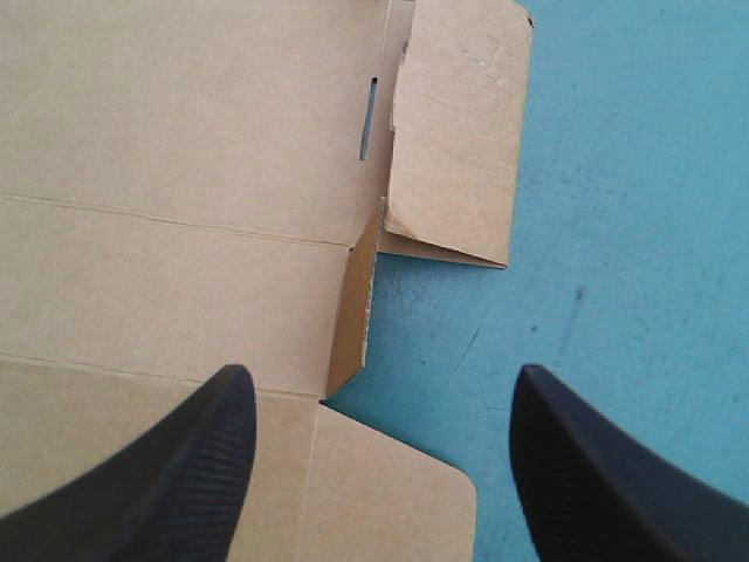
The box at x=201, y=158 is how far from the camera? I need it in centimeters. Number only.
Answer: 38.5
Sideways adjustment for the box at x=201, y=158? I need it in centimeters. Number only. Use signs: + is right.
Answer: -11.6
